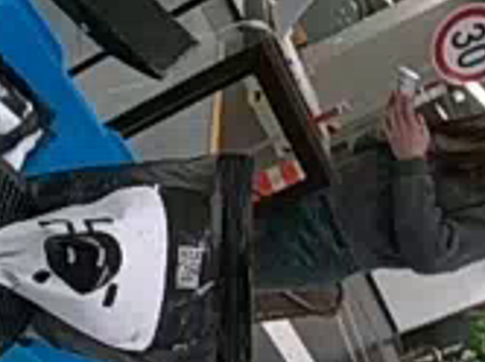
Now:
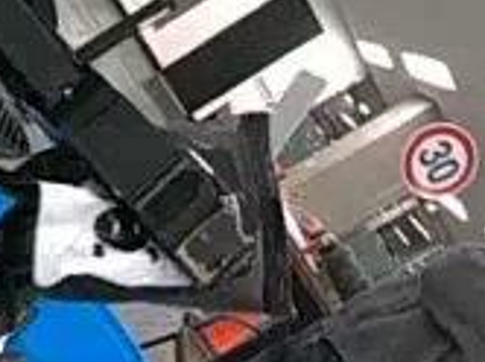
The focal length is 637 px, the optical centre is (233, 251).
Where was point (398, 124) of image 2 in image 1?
[436, 2]
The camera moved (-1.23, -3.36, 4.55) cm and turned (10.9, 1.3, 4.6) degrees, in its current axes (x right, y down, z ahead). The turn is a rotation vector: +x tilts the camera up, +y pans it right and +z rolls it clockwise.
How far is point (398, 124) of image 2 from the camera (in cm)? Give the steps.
Match in image 1: (436, 2)
Lens distortion: small
Corrected for the turn = (436, 2) rotated by (-10.9, -1.3, -4.6) degrees = (395, 121)
Disparity in x = 395 - 398 = -3 px, too small to triangulate
Depth ≈ 601.0 cm
